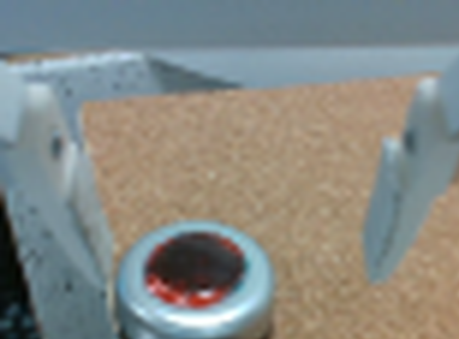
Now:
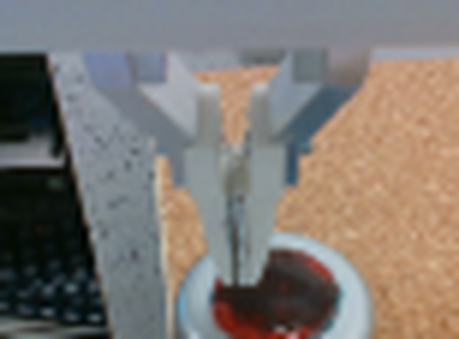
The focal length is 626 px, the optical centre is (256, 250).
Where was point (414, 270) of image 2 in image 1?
[311, 252]
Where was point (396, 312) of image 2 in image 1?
[297, 284]
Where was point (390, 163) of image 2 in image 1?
[291, 169]
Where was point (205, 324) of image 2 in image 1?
[140, 292]
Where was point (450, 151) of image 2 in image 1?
[339, 158]
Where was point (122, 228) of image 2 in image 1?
[55, 258]
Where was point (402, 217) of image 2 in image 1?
[301, 211]
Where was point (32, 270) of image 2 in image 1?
out of view
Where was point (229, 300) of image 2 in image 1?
[159, 273]
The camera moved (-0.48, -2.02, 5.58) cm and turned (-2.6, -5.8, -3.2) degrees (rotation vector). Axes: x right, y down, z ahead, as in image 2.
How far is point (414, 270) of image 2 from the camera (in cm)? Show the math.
Match in image 1: (311, 252)
Lens distortion: small
Without the rotation = (311, 252) rotated by (2.6, 5.8, 3.2) degrees = (376, 228)
Disparity in y = 228 - 270 = -42 px
Pixels from centre = 228 - 250 = -22 px
Depth = (focal length * move down - pixels from centre * move ahead) / disparity = (626 * (-2.02) - (-22) * 5.58) / (-42) = (-1264.52 - (-122.76)) / (-42) = -1141.76 / (-42) = 27.2 cm
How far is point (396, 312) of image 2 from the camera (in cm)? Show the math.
Match in image 1: (297, 284)
Lens distortion: small
Without the rotation = (297, 284) rotated by (2.6, 5.8, 3.2) degrees = (360, 260)
Disparity in y = 260 - 312 = -52 px
Pixels from centre = 260 - 250 = 10 px
Depth = (focal length * move down - pixels from centre * move ahead) / disparity = (626 * (-2.02) - 10 * 5.58) / (-52) = (-1264.52 - 55.8) / (-52) = -1320.32 / (-52) = 25.4 cm
